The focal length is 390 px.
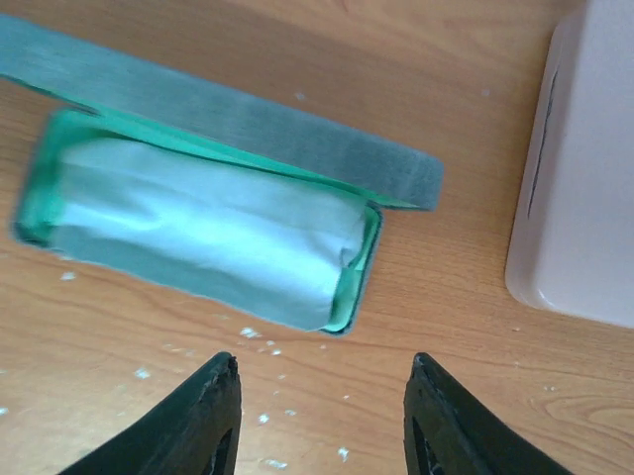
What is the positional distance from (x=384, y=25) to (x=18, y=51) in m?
0.168

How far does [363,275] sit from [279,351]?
2.29 inches

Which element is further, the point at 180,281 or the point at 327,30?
the point at 327,30

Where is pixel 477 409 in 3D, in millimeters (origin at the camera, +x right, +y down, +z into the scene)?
(28, 30, 66)

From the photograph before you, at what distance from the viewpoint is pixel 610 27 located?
18.5 cm

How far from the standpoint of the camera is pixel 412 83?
208mm

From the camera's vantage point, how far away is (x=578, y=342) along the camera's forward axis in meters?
0.214

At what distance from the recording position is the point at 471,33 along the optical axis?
0.697 feet

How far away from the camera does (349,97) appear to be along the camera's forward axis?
0.205 meters

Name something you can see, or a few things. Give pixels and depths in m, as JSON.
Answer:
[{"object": "pink case", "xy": [584, 178], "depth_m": 0.182}, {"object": "counter", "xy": [505, 381], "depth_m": 0.209}]

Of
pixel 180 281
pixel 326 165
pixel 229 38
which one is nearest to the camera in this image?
pixel 326 165

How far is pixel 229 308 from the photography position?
0.195m

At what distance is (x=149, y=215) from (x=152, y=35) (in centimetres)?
9.3

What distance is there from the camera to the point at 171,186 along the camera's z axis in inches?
7.07

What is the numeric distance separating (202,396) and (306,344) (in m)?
0.130

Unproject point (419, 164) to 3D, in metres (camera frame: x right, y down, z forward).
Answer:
(0.032, -0.022, 0.121)

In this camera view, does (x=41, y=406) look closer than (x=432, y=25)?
Yes

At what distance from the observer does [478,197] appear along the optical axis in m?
0.210
